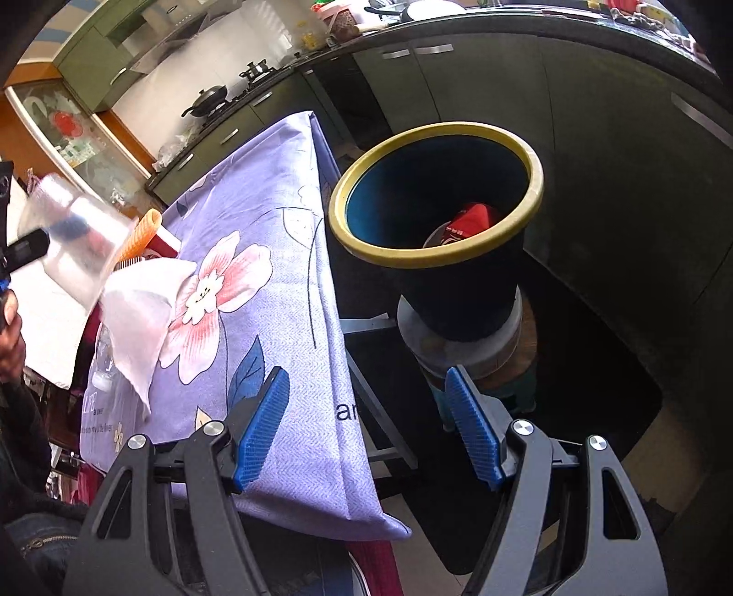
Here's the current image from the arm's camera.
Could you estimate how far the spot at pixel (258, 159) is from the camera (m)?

Around 0.417 meters.

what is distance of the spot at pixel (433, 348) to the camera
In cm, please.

The depth is 45.9 centimeters.

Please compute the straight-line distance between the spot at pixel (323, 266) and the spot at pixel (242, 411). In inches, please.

Estimated: 6.1 inches.

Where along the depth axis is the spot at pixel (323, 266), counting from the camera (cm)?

Its depth is about 22.5 centimeters.

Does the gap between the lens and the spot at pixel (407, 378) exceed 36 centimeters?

Yes.

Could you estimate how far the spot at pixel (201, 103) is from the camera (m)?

1.351 meters, roughly.

